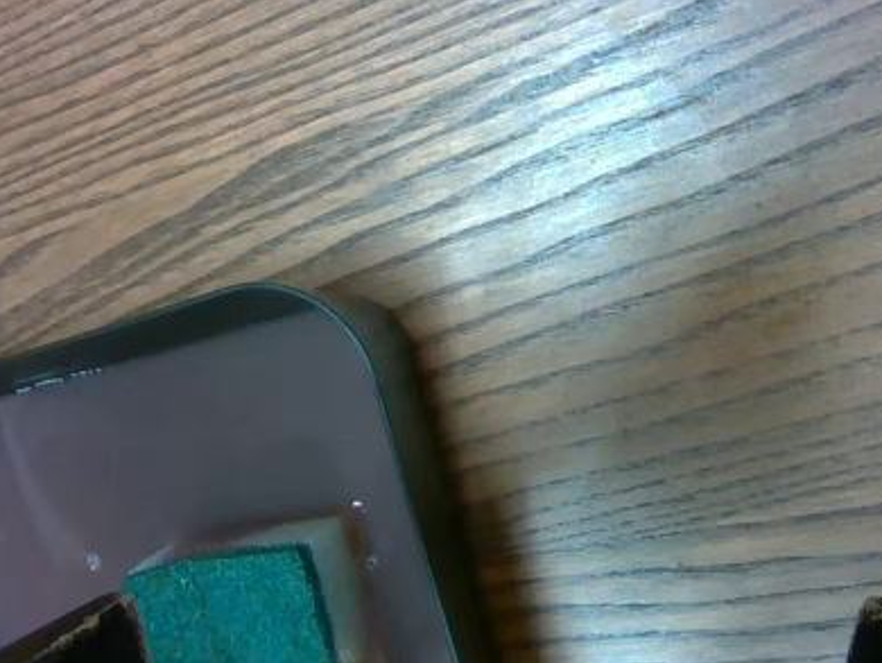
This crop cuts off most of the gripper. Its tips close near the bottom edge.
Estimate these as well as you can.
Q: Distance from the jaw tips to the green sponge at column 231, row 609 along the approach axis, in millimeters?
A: About 58 millimeters.
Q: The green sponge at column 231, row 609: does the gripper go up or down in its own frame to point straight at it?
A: Down.
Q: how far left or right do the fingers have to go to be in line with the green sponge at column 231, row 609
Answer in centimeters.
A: Left by 6.1 centimeters.
